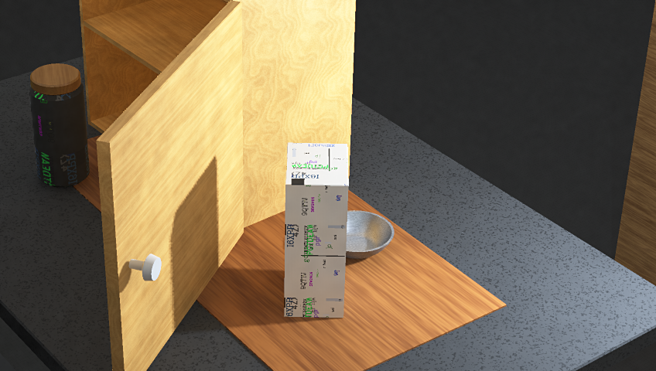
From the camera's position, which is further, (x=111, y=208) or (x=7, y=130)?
(x=7, y=130)

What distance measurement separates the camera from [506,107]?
389.8 centimetres

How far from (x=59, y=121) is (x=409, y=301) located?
0.502m

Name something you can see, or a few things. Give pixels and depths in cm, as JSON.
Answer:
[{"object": "bowl", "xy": [367, 234], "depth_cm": 178.7}, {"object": "jar", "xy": [59, 125], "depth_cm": 181.8}]

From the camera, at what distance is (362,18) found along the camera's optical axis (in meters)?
4.351

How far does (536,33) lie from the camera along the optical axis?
4.290 meters

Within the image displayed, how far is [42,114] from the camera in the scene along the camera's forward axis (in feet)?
5.942

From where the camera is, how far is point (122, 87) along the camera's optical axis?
6.641 feet

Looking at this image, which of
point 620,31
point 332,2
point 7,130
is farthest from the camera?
point 620,31

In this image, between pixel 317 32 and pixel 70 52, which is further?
pixel 70 52

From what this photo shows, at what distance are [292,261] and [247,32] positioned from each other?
0.273m

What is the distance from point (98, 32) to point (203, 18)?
0.143 m

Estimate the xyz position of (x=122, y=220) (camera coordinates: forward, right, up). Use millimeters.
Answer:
(1420, -202, -35)

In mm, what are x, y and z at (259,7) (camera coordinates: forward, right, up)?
(1661, -79, 205)

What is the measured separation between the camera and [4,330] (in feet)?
9.901

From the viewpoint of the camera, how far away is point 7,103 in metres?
2.064

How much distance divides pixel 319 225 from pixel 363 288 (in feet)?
0.493

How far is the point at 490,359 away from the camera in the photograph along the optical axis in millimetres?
1596
